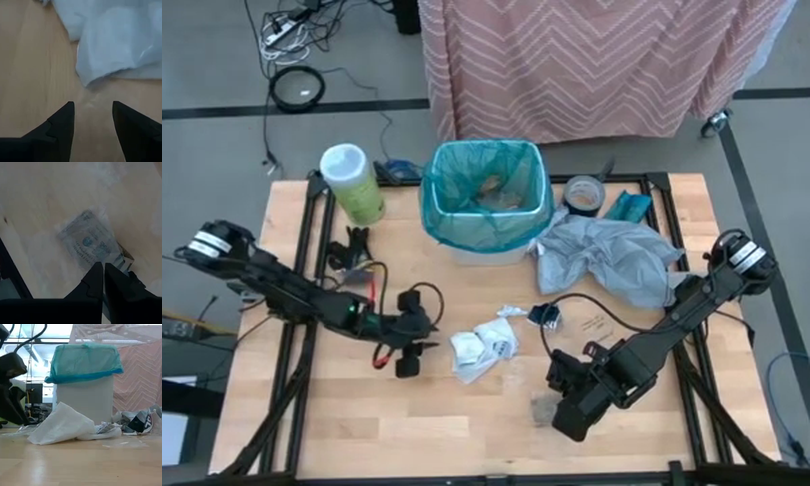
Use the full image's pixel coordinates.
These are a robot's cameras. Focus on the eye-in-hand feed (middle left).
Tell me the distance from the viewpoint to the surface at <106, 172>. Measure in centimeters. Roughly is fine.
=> I'd say 19cm.
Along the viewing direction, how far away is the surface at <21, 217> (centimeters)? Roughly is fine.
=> Its depth is about 23cm.
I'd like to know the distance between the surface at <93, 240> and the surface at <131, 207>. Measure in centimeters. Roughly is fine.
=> Approximately 7cm.
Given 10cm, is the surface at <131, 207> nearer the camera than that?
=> No.
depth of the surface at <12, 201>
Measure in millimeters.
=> The camera is 230mm from the surface at <12, 201>.
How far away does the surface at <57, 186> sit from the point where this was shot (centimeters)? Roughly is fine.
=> Looks like 21cm.
